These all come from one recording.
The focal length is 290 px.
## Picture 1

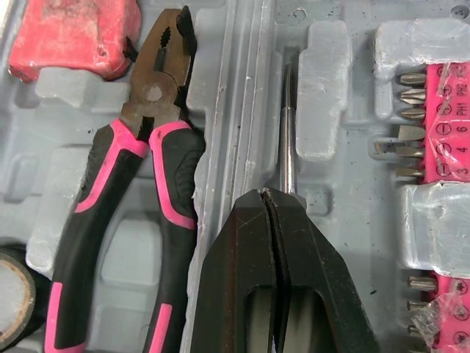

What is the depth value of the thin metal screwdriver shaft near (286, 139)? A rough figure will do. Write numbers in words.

twelve centimetres

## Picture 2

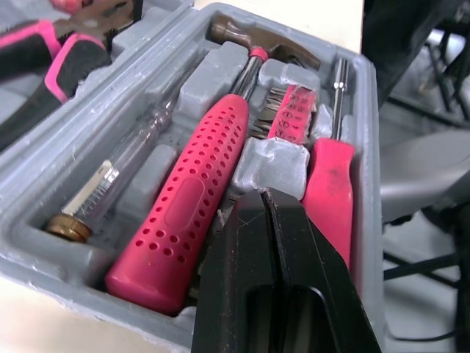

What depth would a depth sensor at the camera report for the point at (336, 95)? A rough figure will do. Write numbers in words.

seventeen centimetres

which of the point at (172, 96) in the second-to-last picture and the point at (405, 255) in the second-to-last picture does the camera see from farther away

the point at (172, 96) in the second-to-last picture

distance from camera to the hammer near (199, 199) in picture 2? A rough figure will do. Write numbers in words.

ten centimetres

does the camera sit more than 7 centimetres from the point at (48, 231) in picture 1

yes

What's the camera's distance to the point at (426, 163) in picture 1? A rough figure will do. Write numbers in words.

eleven centimetres

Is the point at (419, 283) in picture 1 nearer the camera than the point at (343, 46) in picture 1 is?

yes

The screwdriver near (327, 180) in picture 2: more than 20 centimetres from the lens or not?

no

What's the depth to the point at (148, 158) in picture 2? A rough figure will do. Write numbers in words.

eleven centimetres

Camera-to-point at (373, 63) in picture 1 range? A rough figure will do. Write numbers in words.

twelve centimetres

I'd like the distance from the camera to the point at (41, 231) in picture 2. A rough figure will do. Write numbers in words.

eight centimetres

